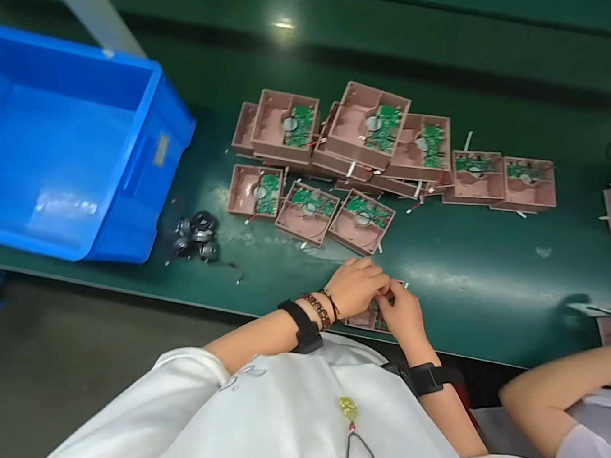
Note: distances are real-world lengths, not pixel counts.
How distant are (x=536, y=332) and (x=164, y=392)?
71.1cm

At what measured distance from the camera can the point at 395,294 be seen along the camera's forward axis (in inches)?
17.45

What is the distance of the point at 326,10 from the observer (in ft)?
2.563

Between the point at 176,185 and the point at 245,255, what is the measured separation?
0.212 metres

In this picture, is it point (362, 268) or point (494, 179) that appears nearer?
point (362, 268)

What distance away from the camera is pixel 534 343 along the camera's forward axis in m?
0.565

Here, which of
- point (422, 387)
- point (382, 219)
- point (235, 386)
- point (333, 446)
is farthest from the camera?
point (382, 219)

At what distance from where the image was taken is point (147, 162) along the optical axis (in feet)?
1.542

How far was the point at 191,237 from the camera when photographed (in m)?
0.530

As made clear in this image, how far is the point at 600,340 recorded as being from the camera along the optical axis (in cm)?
52.3

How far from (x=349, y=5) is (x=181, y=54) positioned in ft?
1.625

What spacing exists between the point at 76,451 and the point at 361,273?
356mm

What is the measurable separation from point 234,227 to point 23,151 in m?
0.518

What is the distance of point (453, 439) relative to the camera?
323mm

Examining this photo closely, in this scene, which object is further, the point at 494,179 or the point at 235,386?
the point at 494,179

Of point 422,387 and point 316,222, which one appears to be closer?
point 422,387

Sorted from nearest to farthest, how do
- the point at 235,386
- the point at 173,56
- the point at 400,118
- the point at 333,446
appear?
the point at 333,446 < the point at 235,386 < the point at 400,118 < the point at 173,56

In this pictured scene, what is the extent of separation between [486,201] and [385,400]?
458 millimetres

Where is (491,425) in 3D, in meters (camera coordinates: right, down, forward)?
(0.465, 0.493, 0.667)

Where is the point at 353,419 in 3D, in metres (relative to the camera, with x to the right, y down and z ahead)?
(0.044, 0.175, 0.244)

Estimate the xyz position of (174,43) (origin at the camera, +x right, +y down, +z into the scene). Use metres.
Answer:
(-0.349, -0.494, 0.710)

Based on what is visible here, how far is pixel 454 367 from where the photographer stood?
0.759 metres

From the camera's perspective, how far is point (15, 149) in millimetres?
597
